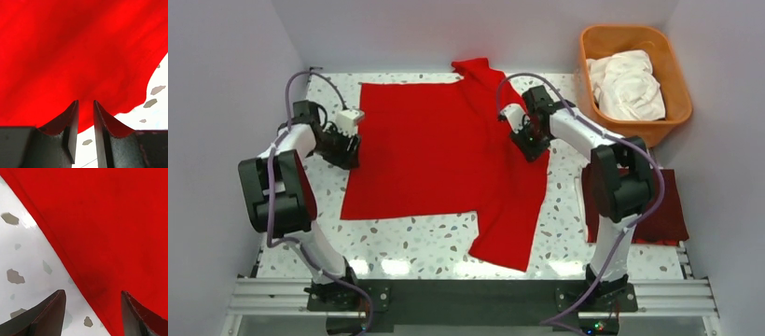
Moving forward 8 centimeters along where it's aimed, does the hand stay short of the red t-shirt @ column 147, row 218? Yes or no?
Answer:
no
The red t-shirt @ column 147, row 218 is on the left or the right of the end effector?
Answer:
right
